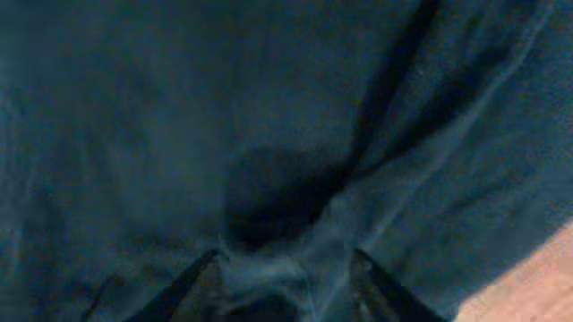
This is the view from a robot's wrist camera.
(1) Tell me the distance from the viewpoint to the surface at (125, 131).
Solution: 13.7 centimetres
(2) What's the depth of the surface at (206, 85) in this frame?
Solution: 12.4 centimetres
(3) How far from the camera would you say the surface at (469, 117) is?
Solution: 10.5 centimetres
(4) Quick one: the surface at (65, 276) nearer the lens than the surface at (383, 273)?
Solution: nope
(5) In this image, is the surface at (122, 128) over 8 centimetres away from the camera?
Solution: yep
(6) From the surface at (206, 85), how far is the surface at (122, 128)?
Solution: 4.9 centimetres
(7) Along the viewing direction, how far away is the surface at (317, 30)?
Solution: 11.1 centimetres
